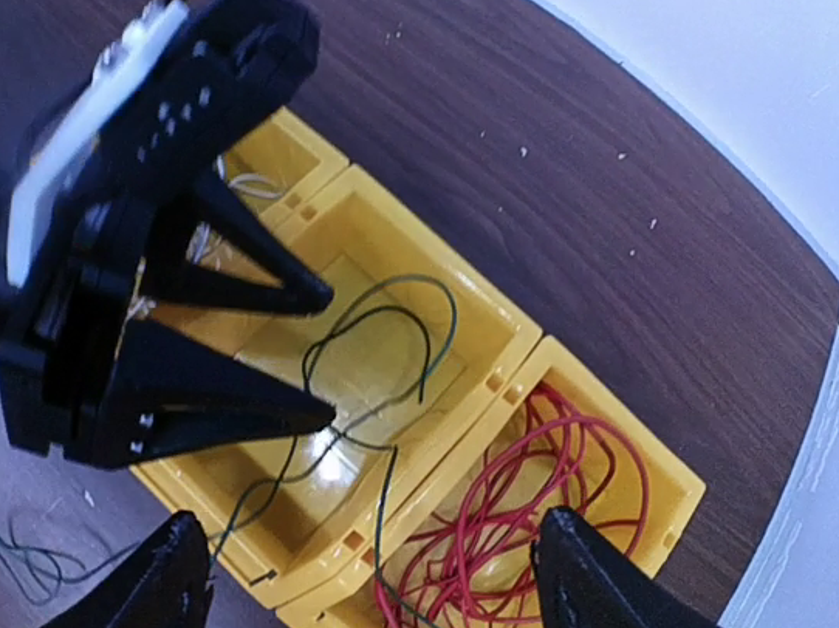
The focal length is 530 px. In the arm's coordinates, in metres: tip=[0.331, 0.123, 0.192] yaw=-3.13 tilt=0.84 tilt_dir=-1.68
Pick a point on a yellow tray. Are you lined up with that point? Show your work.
Yellow tray: at (672, 492)
Where the gripper would land if lowered straight down: (328, 503)
Error right in the picture ≈ 0.159 m
Error up in the picture ≈ -0.008 m, ignoring height (the point only appears above the landing spot because of the viewpoint)
Picture right, in the arm's axes = (cos(yaw), sin(yaw)) = (cos(-3.13), sin(-3.13)) = (-1.000, -0.012)
Picture up, in the arm's axes = (-sin(yaw), cos(yaw)) = (0.012, -1.000)
Move = error right × picture right + error up × picture up = 0.159 × (-1.000, -0.012) + (-0.008) × (0.012, -1.000) = (-0.159, 0.006) m
New position = tip + move = (0.331, 0.123) + (-0.159, 0.006) = (0.172, 0.129) m
Length of the move = √((-0.159)² + 0.006²) = 0.159 m
Lined up (within 0.02 m)? 0.159 ≥ 0.02, so no
